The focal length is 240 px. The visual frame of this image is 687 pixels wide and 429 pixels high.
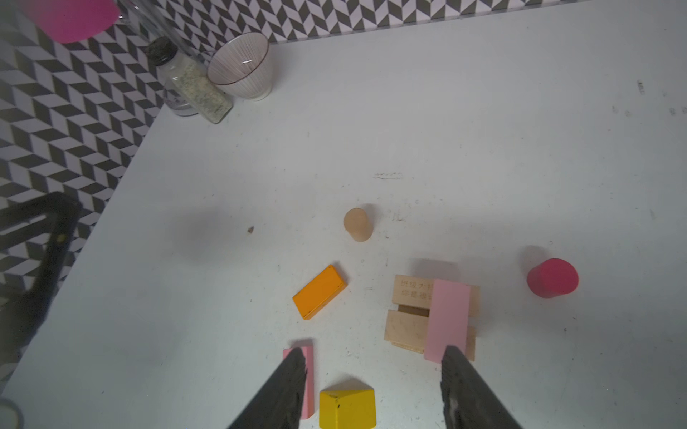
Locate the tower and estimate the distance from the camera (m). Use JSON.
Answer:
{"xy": [408, 297], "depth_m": 0.213}

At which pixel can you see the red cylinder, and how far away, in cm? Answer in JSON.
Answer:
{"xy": [553, 277], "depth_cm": 20.5}

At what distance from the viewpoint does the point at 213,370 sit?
280mm

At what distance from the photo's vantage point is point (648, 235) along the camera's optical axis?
0.731 ft

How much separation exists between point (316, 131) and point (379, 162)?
12.4 cm

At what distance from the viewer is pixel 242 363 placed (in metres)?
0.274

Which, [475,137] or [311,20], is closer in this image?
[475,137]

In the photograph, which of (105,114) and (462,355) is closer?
(462,355)

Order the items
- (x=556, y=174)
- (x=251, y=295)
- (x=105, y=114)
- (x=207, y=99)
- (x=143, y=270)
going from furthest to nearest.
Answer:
(x=105, y=114)
(x=207, y=99)
(x=143, y=270)
(x=251, y=295)
(x=556, y=174)

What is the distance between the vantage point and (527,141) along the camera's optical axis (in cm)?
28.5

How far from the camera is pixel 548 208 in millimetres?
253

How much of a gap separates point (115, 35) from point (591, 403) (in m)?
0.915

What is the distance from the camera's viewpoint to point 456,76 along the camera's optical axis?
34.6 centimetres

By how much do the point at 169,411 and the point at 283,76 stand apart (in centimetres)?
50.5

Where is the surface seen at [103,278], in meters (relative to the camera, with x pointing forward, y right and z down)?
(0.381, -0.424, 0.075)

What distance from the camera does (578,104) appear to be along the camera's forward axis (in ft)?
0.940

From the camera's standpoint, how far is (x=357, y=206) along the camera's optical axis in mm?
309

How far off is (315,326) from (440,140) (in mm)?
267

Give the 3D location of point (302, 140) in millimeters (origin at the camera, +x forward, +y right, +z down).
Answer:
(376, -103, -129)
